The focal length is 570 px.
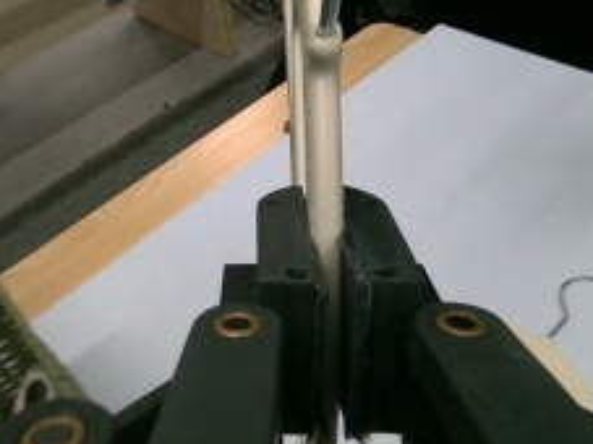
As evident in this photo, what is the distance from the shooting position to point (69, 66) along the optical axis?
1.962m

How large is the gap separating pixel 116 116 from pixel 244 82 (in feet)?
1.370

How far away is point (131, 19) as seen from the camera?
2159 mm

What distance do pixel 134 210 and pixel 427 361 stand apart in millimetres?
559

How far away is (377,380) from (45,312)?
477mm

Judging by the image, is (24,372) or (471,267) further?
(471,267)

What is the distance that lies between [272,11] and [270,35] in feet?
0.292

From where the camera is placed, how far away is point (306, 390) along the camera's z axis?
83 millimetres

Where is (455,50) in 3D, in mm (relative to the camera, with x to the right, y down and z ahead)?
(196, -212, 707)

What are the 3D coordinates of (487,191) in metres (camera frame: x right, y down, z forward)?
(0.178, -0.029, 0.544)

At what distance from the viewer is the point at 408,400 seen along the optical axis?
0.080 m

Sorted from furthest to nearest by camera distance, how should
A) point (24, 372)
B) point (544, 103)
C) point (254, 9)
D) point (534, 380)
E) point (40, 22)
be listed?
point (254, 9), point (40, 22), point (544, 103), point (24, 372), point (534, 380)

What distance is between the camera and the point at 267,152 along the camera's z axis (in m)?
0.612

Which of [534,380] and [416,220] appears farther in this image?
[416,220]

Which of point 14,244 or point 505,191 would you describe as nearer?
point 505,191

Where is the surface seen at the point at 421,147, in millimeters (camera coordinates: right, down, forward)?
(129, -78, 596)

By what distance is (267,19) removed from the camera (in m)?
2.014

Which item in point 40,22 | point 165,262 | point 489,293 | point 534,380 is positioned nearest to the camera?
point 534,380

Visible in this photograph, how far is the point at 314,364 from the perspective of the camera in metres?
0.083

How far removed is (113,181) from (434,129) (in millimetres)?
1126

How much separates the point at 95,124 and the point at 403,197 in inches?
55.18

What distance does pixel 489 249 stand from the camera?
499mm

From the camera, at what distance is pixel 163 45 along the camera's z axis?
6.557 ft
